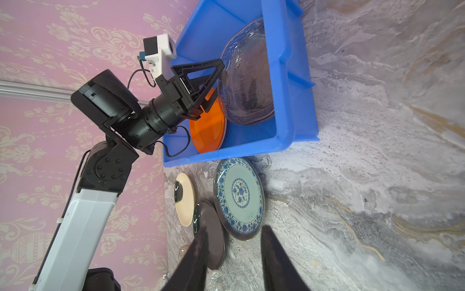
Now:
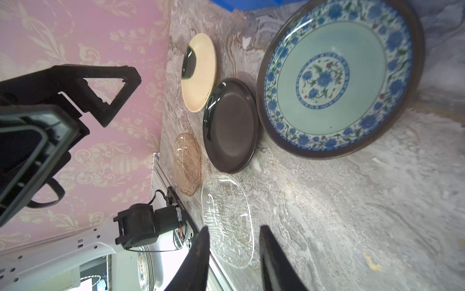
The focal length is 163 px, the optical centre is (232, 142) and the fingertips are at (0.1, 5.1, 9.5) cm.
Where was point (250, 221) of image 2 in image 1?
out of view
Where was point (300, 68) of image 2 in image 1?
[231, 187]
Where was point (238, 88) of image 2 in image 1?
[207, 204]
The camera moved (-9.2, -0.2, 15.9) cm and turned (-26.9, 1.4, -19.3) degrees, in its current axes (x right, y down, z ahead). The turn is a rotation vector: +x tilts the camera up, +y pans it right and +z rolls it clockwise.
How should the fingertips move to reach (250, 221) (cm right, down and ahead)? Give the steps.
Same point in image 1: out of view, so can't triangulate
Depth by eye ≈ 26.4 cm
Right of the camera ≈ 3.0 cm
Down from the camera ≈ 11.9 cm
Offset = (right, down, depth) − fingertips = (3.0, 11.9, 26.4) − (0.1, 5.1, 9.5) = (2.9, 6.8, 16.9) cm
If I closed now, would that point be between the fingertips? no
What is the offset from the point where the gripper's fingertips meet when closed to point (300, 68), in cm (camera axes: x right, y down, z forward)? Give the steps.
Same point in image 1: (231, 187)
Lens distortion: small
With the camera's turn undone = (231, 187) rotated by (26.9, -1.4, 19.3) degrees = (225, 107)
Parallax in x = 225 − 300 = -75 px
Pixels from centre = 225 − 232 = -7 px
Depth = (focal length × move right − pixels from centre × move ahead) / parallax = (163 × (-9.2) − (-7) × 15.9) / (-75) = (-1499.6 − (-111.3)) / (-75) = -1388.3 / (-75) = 18.5 cm
Right of the camera ≈ 7.7 cm
Down from the camera ≈ -7.8 cm
Offset = (right, down, depth) − fingertips = (7.7, -7.8, 18.5) − (0.1, 5.1, 9.5) = (7.6, -12.9, 9.0) cm
If I closed now, would that point be between the fingertips? no
